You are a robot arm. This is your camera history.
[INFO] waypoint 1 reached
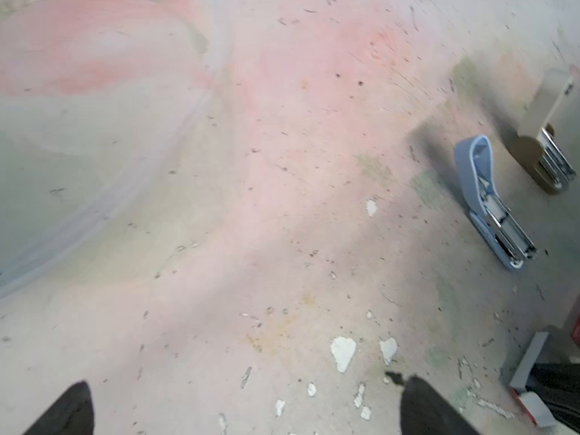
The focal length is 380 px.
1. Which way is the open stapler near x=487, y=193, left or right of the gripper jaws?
right
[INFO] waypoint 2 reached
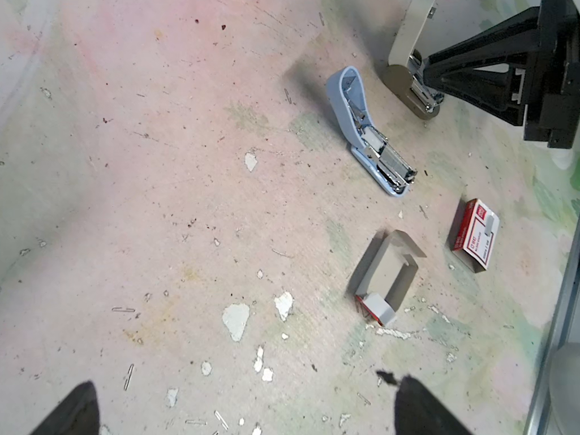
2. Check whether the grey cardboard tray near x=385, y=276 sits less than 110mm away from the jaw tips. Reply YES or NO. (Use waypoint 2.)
NO
